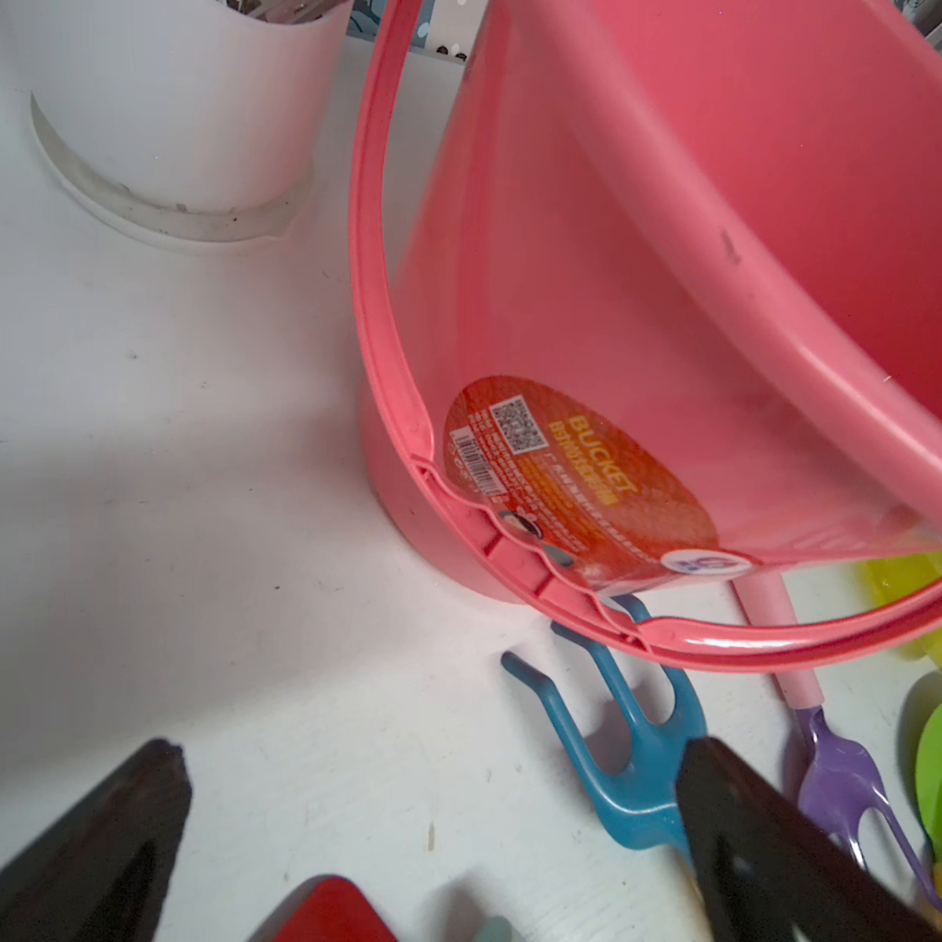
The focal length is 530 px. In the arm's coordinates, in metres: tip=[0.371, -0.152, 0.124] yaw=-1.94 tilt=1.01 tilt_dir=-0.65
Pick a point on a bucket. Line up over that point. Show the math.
Bucket: at (588, 285)
Going straight down, the gripper lands at: (306, 756)
Gap right in the picture ≈ 0.011 m
Gap up in the picture ≈ 0.073 m
Picture right, in the arm's axes = (cos(yaw), sin(yaw)) = (cos(-1.94), sin(-1.94)) = (-0.361, -0.933)
Picture up, in the arm's axes = (-sin(yaw), cos(yaw)) = (0.933, -0.361)
Move = gap right * picture right + gap up * picture up = 0.011 * (-0.361, -0.933) + 0.073 * (0.933, -0.361) = (0.064, -0.037) m
Goal = tip + move = (0.371, -0.152) + (0.064, -0.037) = (0.435, -0.189) m
Length of the move = sqrt(0.064^2 + (-0.037)^2) = 0.074 m
Lined up before the move (within 0.02 m)? 0.074 >= 0.02, so no
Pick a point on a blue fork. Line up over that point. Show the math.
Blue fork: at (647, 786)
Going straight down, the gripper lands at: (306, 756)
Gap right in the picture ≈ 0.132 m
Gap up in the picture ≈ -0.010 m
Picture right, in the arm's axes = (cos(yaw), sin(yaw)) = (cos(-1.94), sin(-1.94)) = (-0.361, -0.933)
Picture up, in the arm's axes = (-sin(yaw), cos(yaw)) = (0.933, -0.361)
Move = gap right * picture right + gap up * picture up = 0.132 * (-0.361, -0.933) + (-0.010) * (0.933, -0.361) = (-0.057, -0.120) m
Goal = tip + move = (0.371, -0.152) + (-0.057, -0.120) = (0.314, -0.272) m
Length of the move = sqrt((-0.057)^2 + (-0.120)^2) = 0.133 m
Lined up before the move (within 0.02 m)? 0.133 >= 0.02, so no
